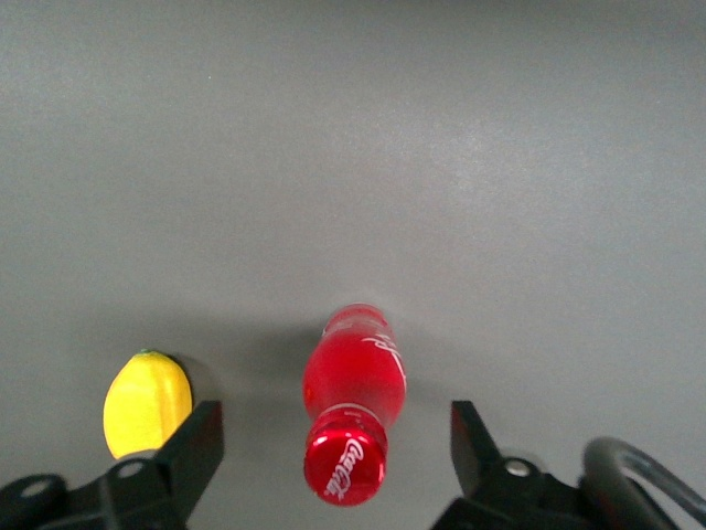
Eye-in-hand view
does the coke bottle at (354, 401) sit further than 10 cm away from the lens yes
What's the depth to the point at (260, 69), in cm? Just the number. 29.7
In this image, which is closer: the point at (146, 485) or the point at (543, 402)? point at (146, 485)
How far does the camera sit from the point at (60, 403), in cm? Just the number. 31.4
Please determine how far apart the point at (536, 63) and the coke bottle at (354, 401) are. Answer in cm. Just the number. 27.0
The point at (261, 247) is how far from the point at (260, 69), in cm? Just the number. 12.6
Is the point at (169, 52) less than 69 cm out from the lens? yes
